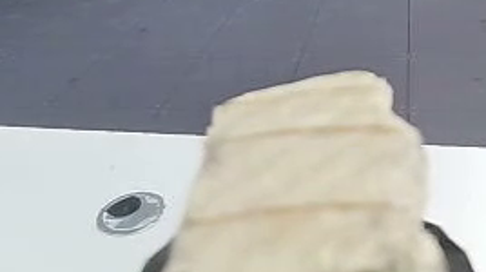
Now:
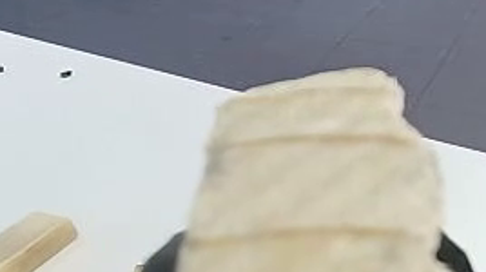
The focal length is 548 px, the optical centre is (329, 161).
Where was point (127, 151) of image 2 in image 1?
out of view
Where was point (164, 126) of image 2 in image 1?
out of view
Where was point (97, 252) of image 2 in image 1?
out of view
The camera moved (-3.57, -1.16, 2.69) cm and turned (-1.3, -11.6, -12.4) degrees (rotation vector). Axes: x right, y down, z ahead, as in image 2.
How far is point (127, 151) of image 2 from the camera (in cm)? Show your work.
Same point in image 1: out of view, so can't triangulate
Depth ≈ 43.3 cm
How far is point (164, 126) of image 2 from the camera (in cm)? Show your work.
Same point in image 1: out of view, so can't triangulate
Depth ≈ 46.3 cm
